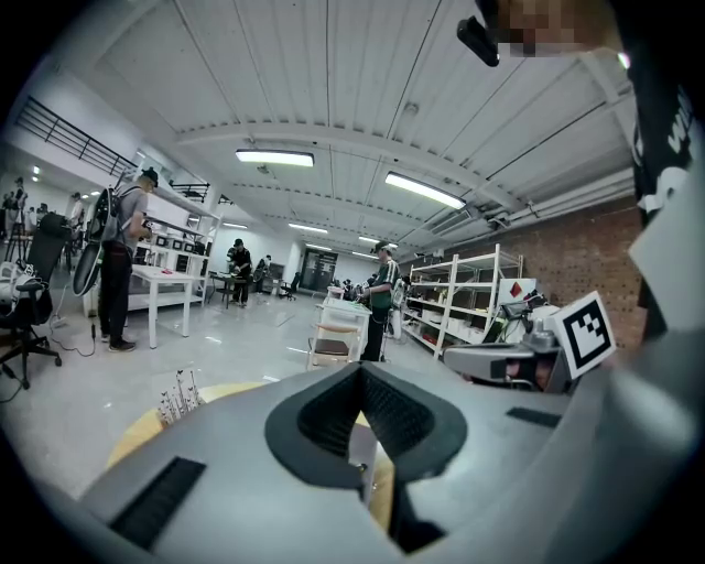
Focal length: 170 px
the surface at [305, 235] z distance from camera:
4.6 m
distance from camera to the surface at [387, 212]:
3.7 m
the surface at [490, 210] depth (from camera):
2.4 m
